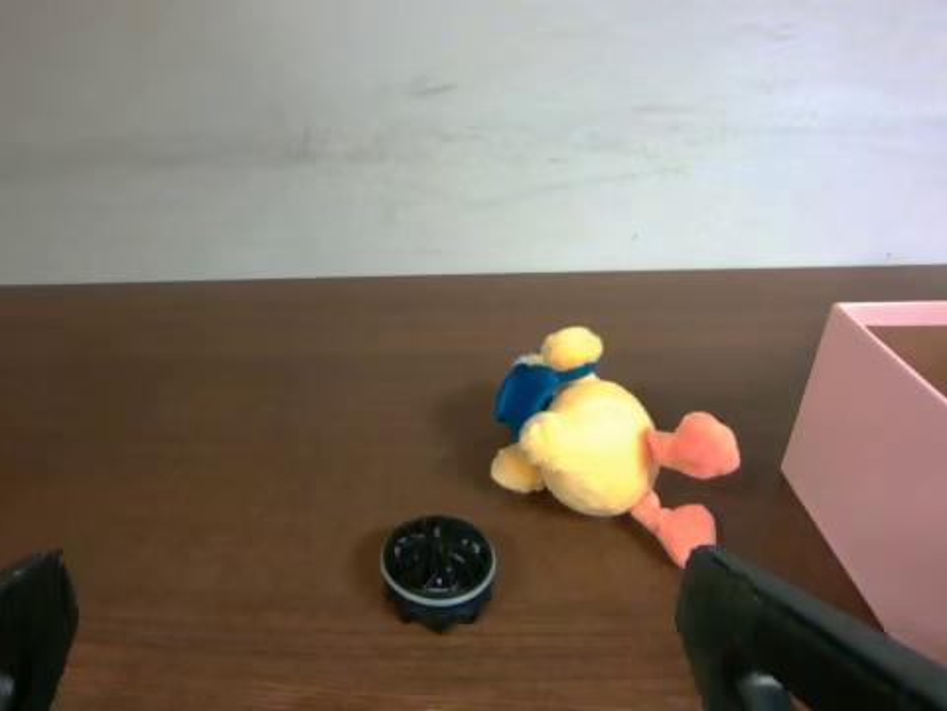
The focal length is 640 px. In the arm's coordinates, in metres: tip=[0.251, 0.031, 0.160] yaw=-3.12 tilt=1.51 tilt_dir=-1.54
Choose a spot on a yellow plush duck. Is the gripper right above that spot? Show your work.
Yellow plush duck: pixel (590, 451)
Where the gripper would land: below the image
Offset right in the image ~ 0.092 m
Offset up in the image ~ 0.177 m
Image right, in the arm's axes = (cos(yaw), sin(yaw)) = (cos(-3.12), sin(-3.12)) = (-1.000, -0.022)
Image up, in the arm's axes = (-sin(yaw), cos(yaw)) = (0.022, -1.000)
Move = offset right * image right + offset up * image up = 0.092 * (-1.000, -0.022) + 0.177 * (0.022, -1.000) = (-0.088, -0.179) m
New position = tip + move = (0.251, 0.031) + (-0.088, -0.179) = (0.163, -0.148) m
Length of the move = sqrt((-0.088)**2 + (-0.179)**2) = 0.199 m
Lined up (within 0.02 m)? 0.199 >= 0.02, so no
